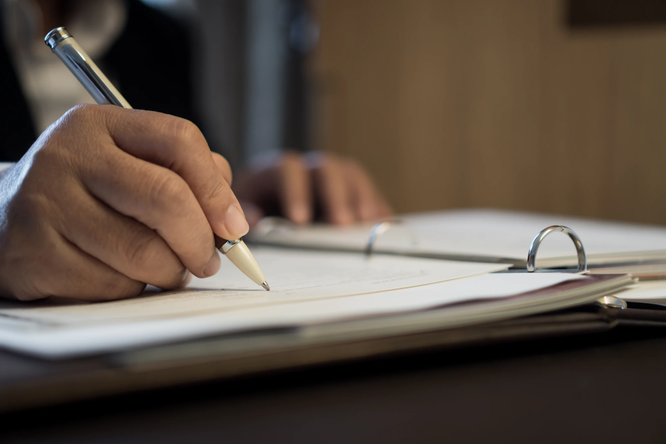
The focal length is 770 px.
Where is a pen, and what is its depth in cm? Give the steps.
Position in the image: (116, 99)
Edges: (52, 31), (267, 288)
Span in pixels = √((267 − 52)² + (288 − 31)²) = 335 px
True span ≈ 13.2 cm
Distance = focal length × true span / span in pixels = 770 × 13.2 / 335 = 30.3 cm
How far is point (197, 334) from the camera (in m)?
0.23
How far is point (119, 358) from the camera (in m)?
0.22
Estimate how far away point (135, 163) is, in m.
0.27
